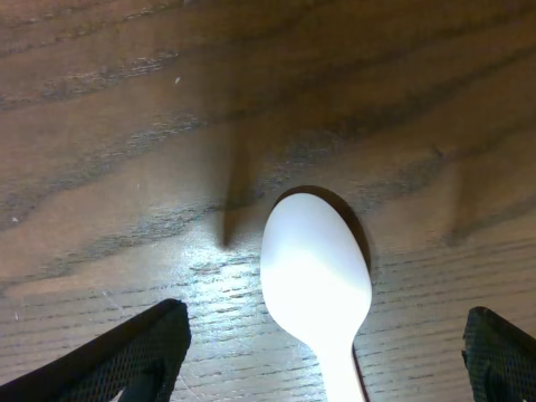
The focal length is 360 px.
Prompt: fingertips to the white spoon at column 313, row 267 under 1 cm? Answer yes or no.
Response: No

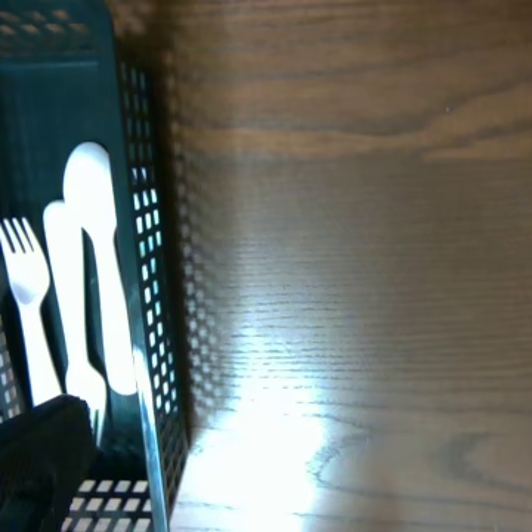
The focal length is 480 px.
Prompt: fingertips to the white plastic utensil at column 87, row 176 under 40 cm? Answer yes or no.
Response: Yes

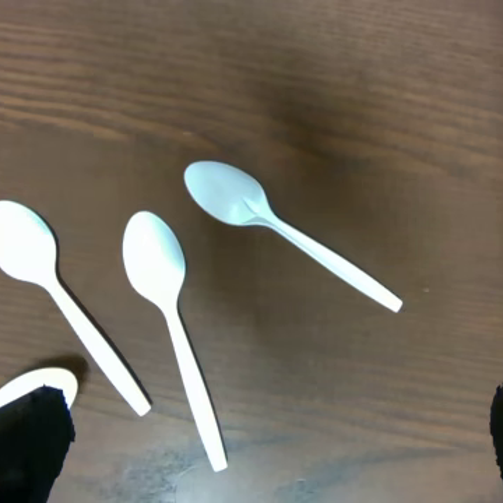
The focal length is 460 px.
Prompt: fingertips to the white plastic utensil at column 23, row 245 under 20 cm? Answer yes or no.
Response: No

